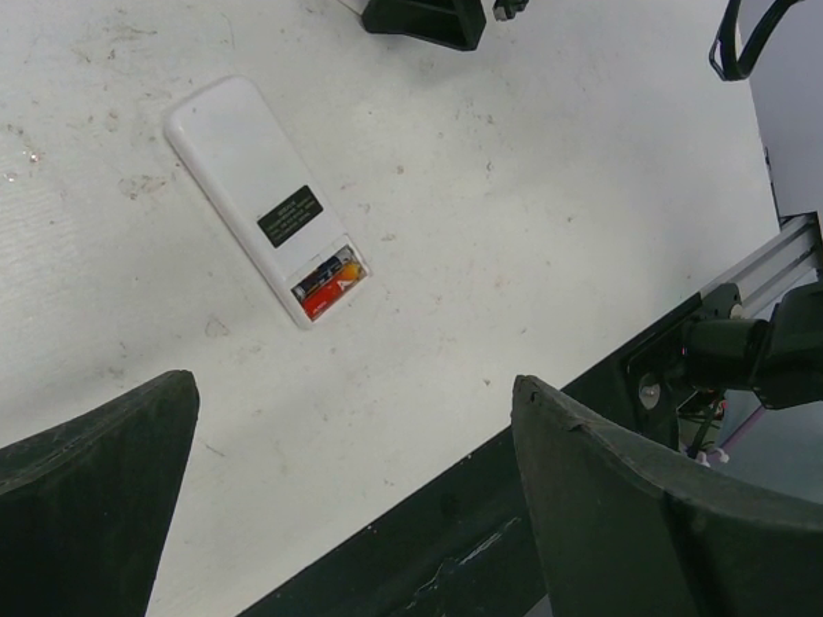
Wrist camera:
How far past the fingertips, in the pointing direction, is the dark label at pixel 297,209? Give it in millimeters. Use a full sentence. The dark label at pixel 297,209 lies ahead of the gripper tips, along the gripper axis, by 164 mm.
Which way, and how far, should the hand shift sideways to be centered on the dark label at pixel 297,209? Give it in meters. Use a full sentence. The off-center distance of the dark label at pixel 297,209 from the gripper centerline is 0.037 m left.
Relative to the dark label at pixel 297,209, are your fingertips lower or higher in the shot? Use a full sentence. In the shot, the fingertips appear lower than the dark label at pixel 297,209.
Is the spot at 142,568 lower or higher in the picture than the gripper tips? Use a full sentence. The spot at 142,568 is lower in the picture.
